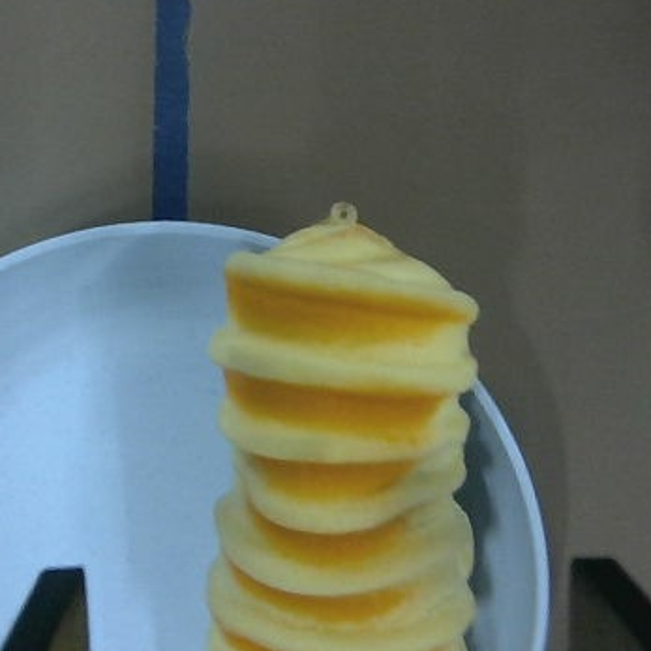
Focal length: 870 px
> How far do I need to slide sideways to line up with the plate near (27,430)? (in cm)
left by 8.0cm
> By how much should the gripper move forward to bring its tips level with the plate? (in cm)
~9.5cm
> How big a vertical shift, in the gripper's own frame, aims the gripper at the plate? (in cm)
up by 0.2cm
